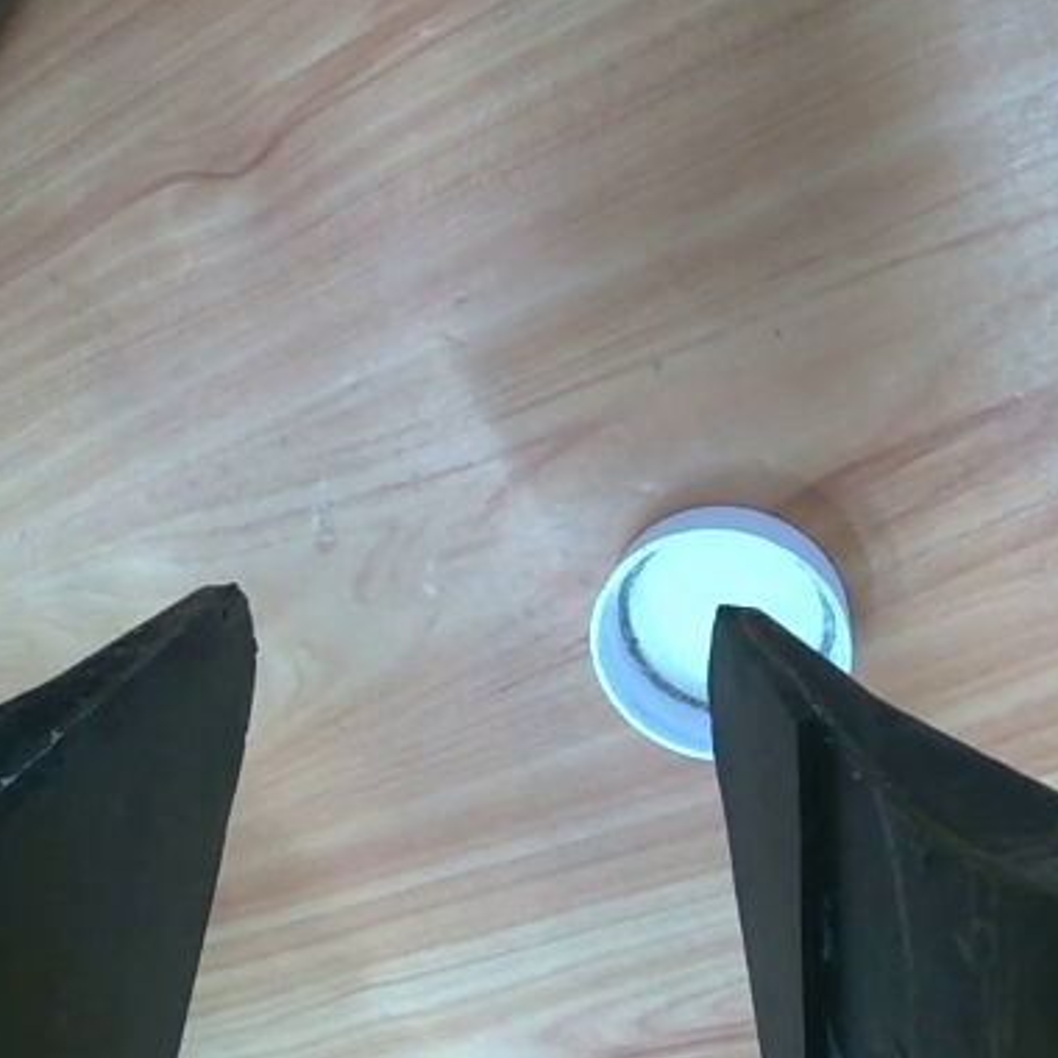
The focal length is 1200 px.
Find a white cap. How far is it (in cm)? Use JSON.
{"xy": [719, 558], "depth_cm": 18.9}
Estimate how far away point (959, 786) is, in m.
0.085
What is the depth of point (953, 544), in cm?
18.1
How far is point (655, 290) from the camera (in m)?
0.180
